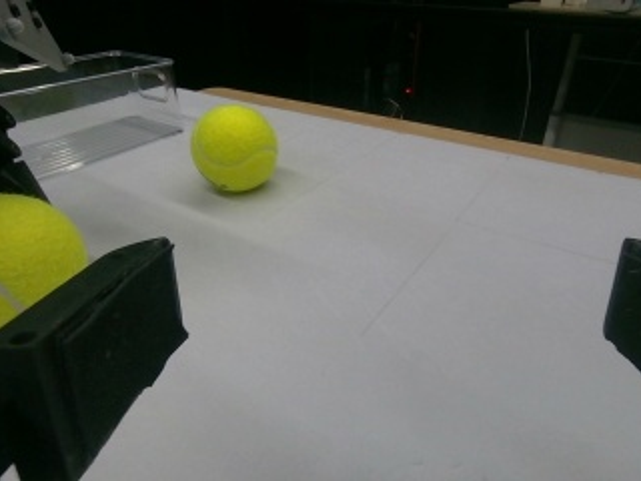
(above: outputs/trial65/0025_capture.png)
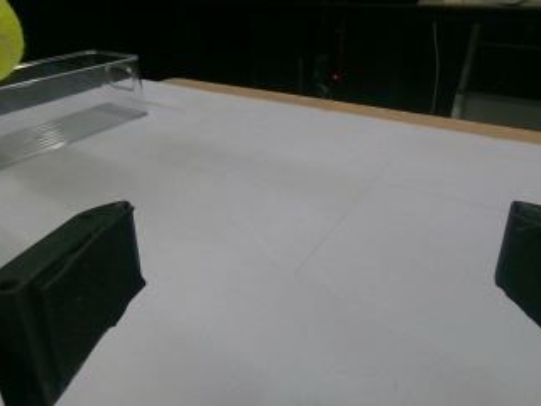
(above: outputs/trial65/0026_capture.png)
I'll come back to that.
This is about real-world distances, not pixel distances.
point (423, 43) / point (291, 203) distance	52.3 in
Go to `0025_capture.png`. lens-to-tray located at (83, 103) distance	15.3 in
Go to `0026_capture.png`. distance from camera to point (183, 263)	9.4 in
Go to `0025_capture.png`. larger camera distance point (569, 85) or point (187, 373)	point (569, 85)
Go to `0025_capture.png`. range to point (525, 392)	7.2 in
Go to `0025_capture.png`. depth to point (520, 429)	6.7 in
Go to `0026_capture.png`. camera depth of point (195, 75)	48.6 in
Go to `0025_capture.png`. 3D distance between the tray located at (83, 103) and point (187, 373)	11.6 in
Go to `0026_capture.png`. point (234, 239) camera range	10.1 in
